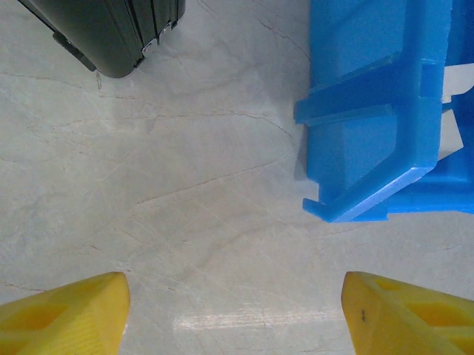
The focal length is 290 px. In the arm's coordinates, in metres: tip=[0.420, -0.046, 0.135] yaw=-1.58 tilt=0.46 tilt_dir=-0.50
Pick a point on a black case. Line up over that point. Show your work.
Black case: at (112, 30)
Spot straight below the gripper: (197, 220)
Gap right in the picture ≈ -0.040 m
Gap up in the picture ≈ 0.092 m
Picture right, in the arm's axes = (cos(yaw), sin(yaw)) = (cos(-1.58), sin(-1.58)) = (-0.009, -1.000)
Picture up, in the arm's axes = (-sin(yaw), cos(yaw)) = (1.000, -0.009)
Move = gap right · picture right + gap up · picture up = -0.040 · (-0.009, -1.000) + 0.092 · (1.000, -0.009) = (0.092, 0.039) m
New position = tip + move = (0.420, -0.046) + (0.092, 0.039) = (0.512, -0.007) m
Distance to move = √(0.092² + 0.039²) = 0.100 m
Lined up before moving (within 0.02 m)? 0.100 ≥ 0.02, so no
